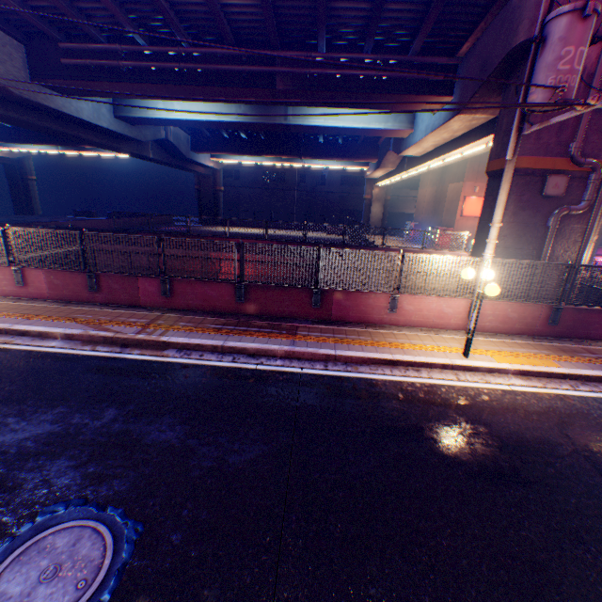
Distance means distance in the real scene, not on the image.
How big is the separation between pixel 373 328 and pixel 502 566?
6.01m

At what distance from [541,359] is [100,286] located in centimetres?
1256

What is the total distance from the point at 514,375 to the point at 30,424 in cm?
961

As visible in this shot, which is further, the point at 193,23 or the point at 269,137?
the point at 269,137

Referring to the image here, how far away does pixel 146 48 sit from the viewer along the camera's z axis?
39.2 ft

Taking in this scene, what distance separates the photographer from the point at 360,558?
3.21m

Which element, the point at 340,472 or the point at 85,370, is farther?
the point at 85,370

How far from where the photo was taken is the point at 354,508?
3.74m

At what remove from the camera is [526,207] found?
9320 millimetres

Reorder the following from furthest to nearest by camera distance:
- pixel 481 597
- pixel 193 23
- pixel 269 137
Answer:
1. pixel 269 137
2. pixel 193 23
3. pixel 481 597

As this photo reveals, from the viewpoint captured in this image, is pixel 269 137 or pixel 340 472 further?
pixel 269 137

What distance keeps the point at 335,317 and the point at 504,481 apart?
564 cm

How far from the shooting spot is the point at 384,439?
490 cm

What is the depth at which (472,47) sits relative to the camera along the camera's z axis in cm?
1064

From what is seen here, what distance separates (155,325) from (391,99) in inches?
504

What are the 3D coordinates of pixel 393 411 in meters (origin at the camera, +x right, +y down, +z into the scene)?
(1.73, 2.06, 5.61)

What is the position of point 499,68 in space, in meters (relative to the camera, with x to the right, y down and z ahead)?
(6.02, -7.04, 9.10)

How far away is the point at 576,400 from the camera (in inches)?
248

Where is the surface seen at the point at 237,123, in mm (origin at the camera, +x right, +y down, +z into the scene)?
(-3797, -10603, 18000)

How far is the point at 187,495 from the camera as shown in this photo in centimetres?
378

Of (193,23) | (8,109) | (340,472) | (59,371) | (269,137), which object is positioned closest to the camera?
(340,472)

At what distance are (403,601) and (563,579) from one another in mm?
1774

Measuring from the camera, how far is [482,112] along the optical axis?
444 inches
